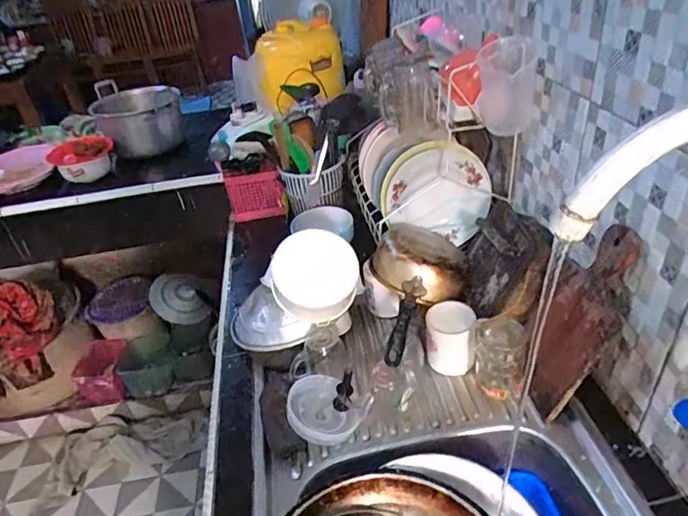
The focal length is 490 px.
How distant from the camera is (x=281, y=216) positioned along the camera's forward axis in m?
1.387

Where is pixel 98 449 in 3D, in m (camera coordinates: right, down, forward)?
(-0.914, 0.715, 1.816)

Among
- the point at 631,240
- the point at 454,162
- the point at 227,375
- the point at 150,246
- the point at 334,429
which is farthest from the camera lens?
the point at 150,246

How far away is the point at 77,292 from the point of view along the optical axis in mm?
1990

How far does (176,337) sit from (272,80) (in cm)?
100.0

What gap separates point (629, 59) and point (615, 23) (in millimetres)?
52

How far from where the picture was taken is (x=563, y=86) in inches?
28.87

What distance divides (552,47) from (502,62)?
0.082m

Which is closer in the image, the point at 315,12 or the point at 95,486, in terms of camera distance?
the point at 95,486

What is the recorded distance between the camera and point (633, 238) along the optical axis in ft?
2.022

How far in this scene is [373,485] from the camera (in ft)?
2.141

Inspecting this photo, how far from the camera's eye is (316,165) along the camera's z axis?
3.953ft

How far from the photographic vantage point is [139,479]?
1.722 meters

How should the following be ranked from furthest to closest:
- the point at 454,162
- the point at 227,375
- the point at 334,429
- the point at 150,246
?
the point at 150,246 > the point at 454,162 > the point at 227,375 > the point at 334,429

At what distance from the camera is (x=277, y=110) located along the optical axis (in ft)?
4.924

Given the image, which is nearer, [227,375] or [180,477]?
[227,375]

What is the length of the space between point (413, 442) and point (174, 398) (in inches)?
55.36

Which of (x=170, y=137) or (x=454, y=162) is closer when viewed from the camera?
(x=454, y=162)

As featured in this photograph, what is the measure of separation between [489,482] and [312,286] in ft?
1.272

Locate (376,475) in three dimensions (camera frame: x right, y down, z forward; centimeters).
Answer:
(4.4, 29.2, 65.5)

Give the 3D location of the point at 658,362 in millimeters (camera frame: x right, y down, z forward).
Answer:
(399, 132, 618)

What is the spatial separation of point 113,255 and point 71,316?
31.1 cm

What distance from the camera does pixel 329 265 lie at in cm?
81.2
